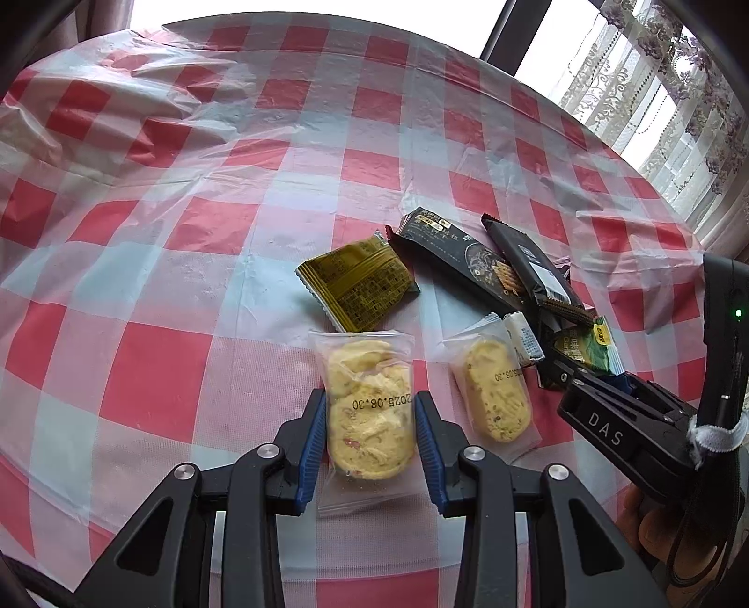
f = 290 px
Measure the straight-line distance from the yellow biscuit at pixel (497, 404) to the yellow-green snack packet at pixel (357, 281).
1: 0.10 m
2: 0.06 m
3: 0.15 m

1

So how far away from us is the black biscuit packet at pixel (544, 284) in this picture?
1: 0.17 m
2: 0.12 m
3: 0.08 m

1

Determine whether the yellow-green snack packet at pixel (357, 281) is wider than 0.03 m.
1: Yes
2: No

1

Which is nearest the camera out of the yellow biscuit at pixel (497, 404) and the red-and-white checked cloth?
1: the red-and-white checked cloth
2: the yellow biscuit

2

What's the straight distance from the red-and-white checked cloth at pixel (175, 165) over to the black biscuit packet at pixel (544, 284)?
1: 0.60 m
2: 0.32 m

2

